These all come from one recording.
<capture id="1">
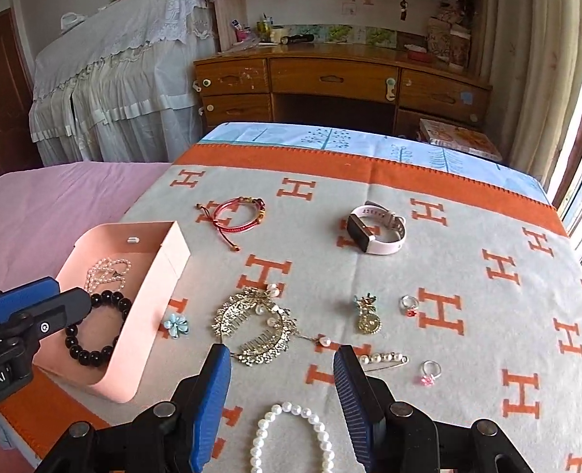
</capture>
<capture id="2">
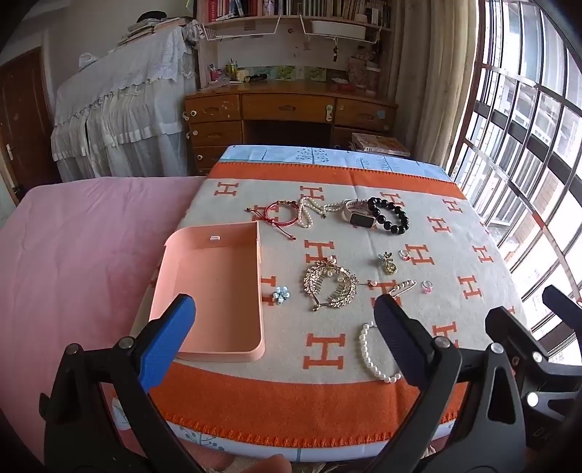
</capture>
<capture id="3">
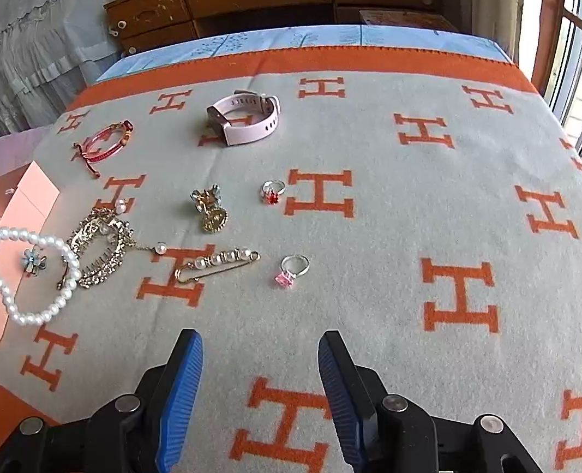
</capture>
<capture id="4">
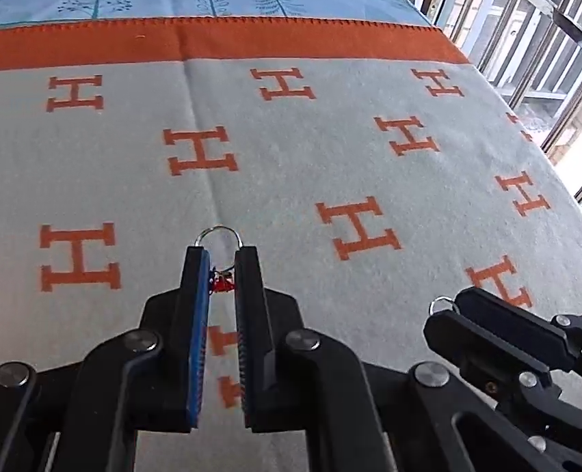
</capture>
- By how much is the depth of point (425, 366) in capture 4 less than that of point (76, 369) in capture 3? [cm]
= 9.3
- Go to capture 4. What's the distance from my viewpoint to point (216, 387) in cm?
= 19.9
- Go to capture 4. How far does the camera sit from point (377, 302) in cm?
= 24.6
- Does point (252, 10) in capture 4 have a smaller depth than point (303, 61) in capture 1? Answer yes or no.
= yes
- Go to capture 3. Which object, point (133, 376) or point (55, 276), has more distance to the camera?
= point (55, 276)
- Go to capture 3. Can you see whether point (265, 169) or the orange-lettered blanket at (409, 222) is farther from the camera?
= point (265, 169)
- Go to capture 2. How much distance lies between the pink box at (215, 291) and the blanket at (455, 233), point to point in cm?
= 45.4
